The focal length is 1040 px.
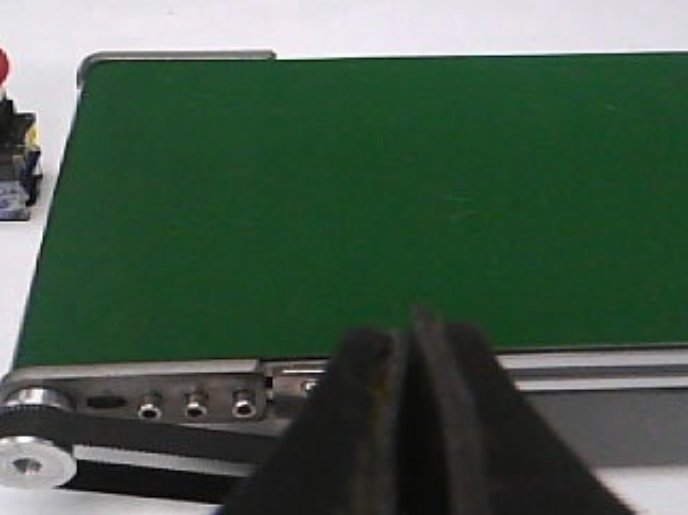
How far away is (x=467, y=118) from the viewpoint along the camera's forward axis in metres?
0.404

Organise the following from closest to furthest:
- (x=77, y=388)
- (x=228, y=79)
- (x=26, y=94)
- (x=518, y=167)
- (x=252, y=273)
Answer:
(x=77, y=388)
(x=252, y=273)
(x=518, y=167)
(x=228, y=79)
(x=26, y=94)

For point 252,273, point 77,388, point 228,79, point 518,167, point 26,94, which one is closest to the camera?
point 77,388

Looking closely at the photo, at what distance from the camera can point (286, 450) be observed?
89 mm

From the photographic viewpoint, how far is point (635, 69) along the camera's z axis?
0.422 m

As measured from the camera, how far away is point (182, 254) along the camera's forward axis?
36.0 cm

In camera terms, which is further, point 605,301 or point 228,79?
point 228,79

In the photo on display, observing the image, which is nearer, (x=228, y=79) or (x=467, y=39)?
(x=228, y=79)

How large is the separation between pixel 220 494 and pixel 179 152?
12.7 centimetres

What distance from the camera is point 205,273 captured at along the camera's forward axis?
354 millimetres

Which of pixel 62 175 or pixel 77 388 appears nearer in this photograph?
pixel 77 388

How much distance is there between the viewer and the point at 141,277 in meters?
0.354

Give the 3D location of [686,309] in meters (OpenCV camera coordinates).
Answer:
(0.113, 0.017, 0.343)

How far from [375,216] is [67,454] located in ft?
0.418

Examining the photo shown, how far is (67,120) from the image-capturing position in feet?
1.670

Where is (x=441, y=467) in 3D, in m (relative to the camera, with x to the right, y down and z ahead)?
(0.008, 0.018, 0.092)

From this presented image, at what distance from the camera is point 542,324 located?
0.339m

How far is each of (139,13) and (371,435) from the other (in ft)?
1.661

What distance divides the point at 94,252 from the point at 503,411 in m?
0.286

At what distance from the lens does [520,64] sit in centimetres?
42.5

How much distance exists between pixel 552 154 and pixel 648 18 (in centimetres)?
21.1

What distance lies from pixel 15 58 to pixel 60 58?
0.88 inches

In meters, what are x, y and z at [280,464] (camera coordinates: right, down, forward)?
(-0.005, 0.016, 0.086)
